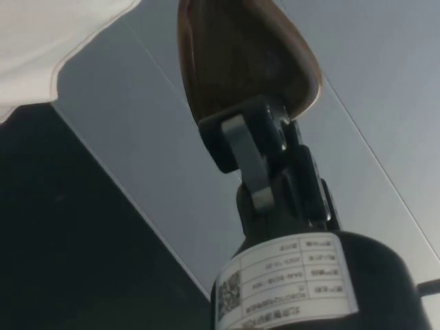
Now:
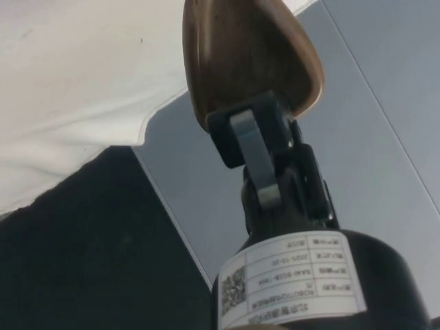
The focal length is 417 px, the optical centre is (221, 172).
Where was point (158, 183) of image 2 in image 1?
[84, 135]
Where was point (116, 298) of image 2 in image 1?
[61, 256]
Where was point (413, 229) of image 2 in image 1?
[337, 146]
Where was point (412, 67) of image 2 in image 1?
out of view
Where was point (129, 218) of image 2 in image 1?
[59, 175]
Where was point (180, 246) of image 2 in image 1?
[119, 195]
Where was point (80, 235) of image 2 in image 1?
[9, 200]
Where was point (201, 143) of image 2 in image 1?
[122, 87]
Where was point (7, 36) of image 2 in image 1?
out of view
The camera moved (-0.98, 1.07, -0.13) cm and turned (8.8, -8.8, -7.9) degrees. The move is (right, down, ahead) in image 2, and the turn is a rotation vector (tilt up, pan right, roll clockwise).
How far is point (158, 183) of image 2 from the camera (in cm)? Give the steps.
Same point in image 1: (84, 135)
Lens distortion: small
Without the rotation = (84, 135) rotated by (-8.8, 8.8, 7.9) degrees = (154, 186)
Parallax in x = 154 − 158 = -4 px, too small to triangulate
Estimated depth ≈ 157.7 cm
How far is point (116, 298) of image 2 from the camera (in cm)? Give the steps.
Same point in image 1: (61, 256)
Lens distortion: small
Without the rotation = (61, 256) rotated by (-8.8, 8.8, 7.9) degrees = (112, 301)
Parallax in x = 112 − 116 = -4 px, too small to triangulate
Estimated depth ≈ 143.1 cm
